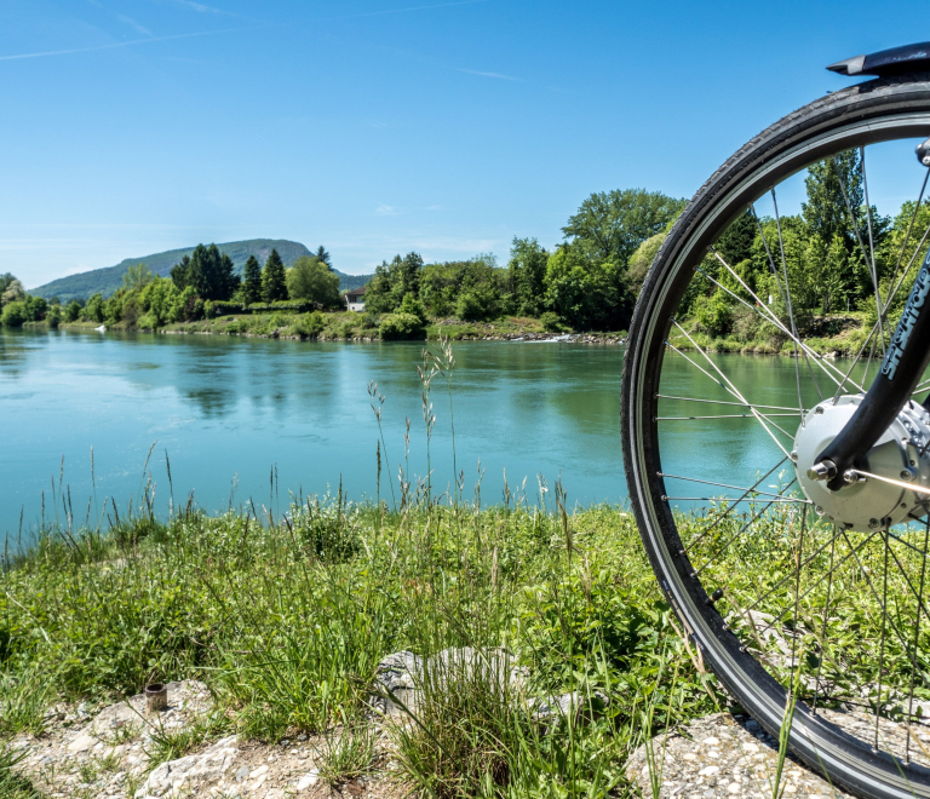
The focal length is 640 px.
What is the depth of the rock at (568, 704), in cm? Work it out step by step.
Opposite edges: (530, 710), (609, 701)
Real span ≈ 19.4 cm
Span in the image = √((609 − 530)² + (710 − 701)²) = 80 px
Distance from the camera = focal length × real span / span in the image = 640 × 19.4 / 80 = 155.2 cm
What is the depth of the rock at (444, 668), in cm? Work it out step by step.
Opposite edges: (371, 702), (525, 669)
Real span ≈ 38.9 cm
Span in the image = √((525 − 371)² + (702 − 669)²) = 157 px
Distance from the camera = focal length × real span / span in the image = 640 × 38.9 / 157 = 158.6 cm
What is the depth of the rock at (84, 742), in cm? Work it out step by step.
Opposite edges: (69, 751), (94, 736)
Real span ≈ 9.1 cm
Span in the image = √((94 − 69)² + (751 − 736)²) = 29 px
Distance from the camera = focal length × real span / span in the image = 640 × 9.1 / 29 = 200.8 cm
